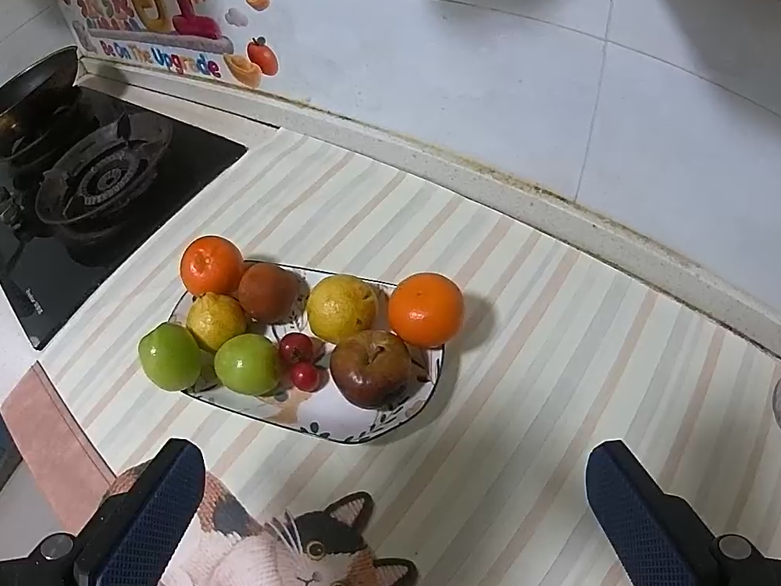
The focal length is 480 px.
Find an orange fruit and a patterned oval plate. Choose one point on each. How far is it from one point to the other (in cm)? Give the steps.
Orange fruit: at (425, 308), depth ≈ 37.6 cm
Patterned oval plate: at (320, 413), depth ≈ 40.3 cm
Difference in the image plane ≈ 12.5 cm
Depth difference = 40.3 - 37.6 = 2.7 cm
Straight-line distance = √(difference in the image plane² + depth difference²) = √(12.5² + 2.7²) = 12.8 cm
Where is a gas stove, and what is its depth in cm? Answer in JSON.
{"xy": [60, 212], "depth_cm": 58.4}
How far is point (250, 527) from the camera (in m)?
0.363
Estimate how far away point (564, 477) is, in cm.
36.2
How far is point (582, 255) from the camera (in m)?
0.480
